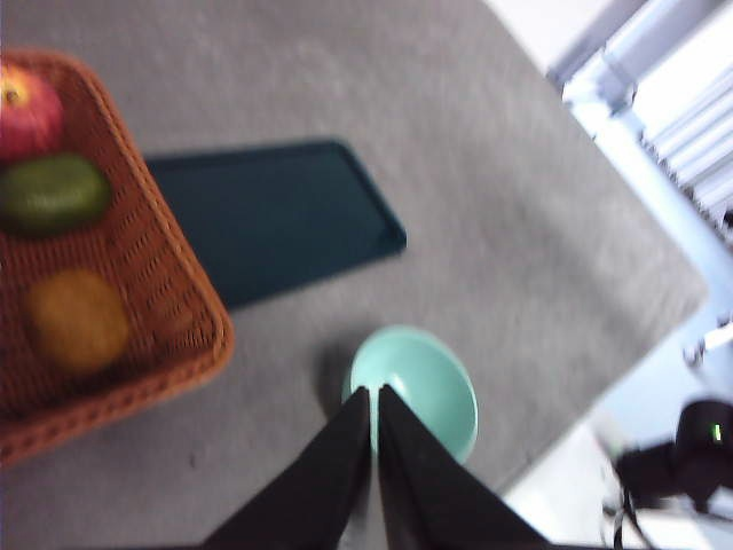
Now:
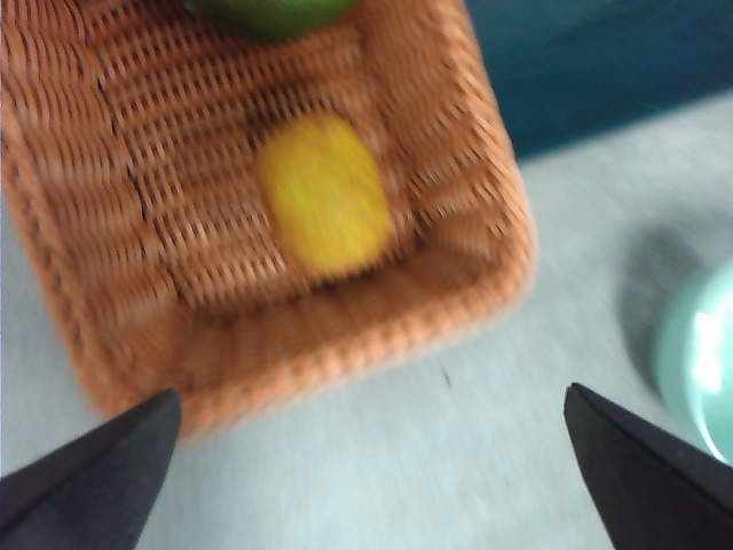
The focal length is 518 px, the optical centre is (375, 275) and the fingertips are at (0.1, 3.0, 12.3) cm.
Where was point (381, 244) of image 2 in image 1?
[122, 344]
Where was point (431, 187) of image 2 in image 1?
[162, 317]
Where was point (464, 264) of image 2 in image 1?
[186, 355]
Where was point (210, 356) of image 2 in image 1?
out of view
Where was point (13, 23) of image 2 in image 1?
out of view
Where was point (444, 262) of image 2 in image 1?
[173, 359]
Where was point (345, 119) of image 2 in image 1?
[95, 274]
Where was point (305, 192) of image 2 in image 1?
[61, 308]
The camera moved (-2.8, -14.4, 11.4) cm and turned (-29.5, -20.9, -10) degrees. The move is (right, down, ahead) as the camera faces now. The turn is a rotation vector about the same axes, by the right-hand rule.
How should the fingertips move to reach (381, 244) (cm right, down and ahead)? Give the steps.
Same point in image 1: (122, 344)
Lens distortion: small
Without the rotation = (122, 344) rotated by (29.5, 20.9, 10) degrees = (336, 43)
Shift in y = 43 - 244 = -201 px
Pixels from centre = 43 - 275 = -232 px
Depth = (focal length × move down - pixels from centre × move ahead) / shift = (518 × (-14.4) - (-232) × 11.4) / (-201) = (-7459.2 - (-2644.8)) / (-201) = -4814.4 / (-201) = 24.0 cm
Right of the camera = (x - centre x) × depth / focal length = (381 - 375) × 24.0 / 518 = 0.3 cm
Down from the camera = (y - centre y) × depth / focal length = (244 - 275) × 24.0 / 518 = -1.4 cm
From the fingertips = (right, down, depth) - fingertips = (0.3, -1.4, 24.0) - (0.1, 3.0, 12.3) = (0.2, -4.4, 11.7) cm
Would closing now pinch that exact spot? no
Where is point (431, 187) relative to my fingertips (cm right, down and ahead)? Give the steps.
Same point in image 1: (162, 317)
Lens distortion: small
Without the rotation = (162, 317) rotated by (29.5, 20.9, 10) degrees = (374, 18)
Shift in y = 18 - 187 = -169 px
Pixels from centre = 18 - 275 = -257 px
Depth = (focal length × move down - pixels from centre × move ahead) / shift = (518 × (-14.4) - (-257) × 11.4) / (-169) = (-7459.2 - (-2929.8)) / (-169) = -4529.4 / (-169) = 26.8 cm
Right of the camera = (x - centre x) × depth / focal length = (431 - 375) × 26.8 / 518 = 2.9 cm
Down from the camera = (y - centre y) × depth / focal length = (187 - 275) × 26.8 / 518 = -4.6 cm
From the fingertips = (right, down, depth) - fingertips = (2.9, -4.6, 26.8) - (0.1, 3.0, 12.3) = (2.8, -7.6, 14.5) cm
Would closing now pinch that exact spot? no
